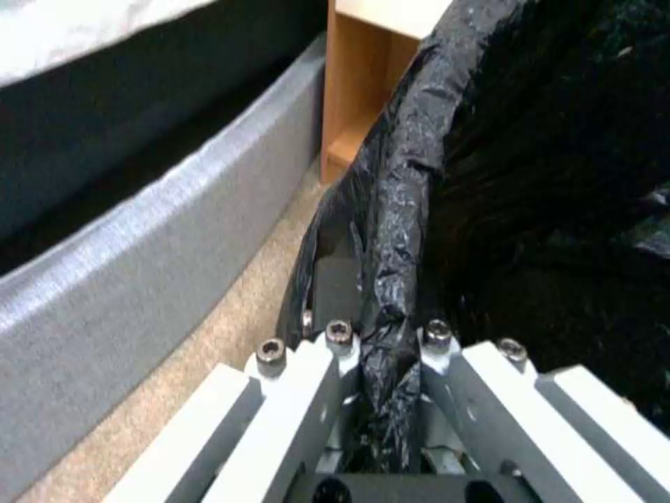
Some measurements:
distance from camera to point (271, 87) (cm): 57.9
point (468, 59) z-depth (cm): 12.4
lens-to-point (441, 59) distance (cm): 12.3
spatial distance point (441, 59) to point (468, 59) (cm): 1.0
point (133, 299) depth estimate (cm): 40.1
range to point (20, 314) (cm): 31.0
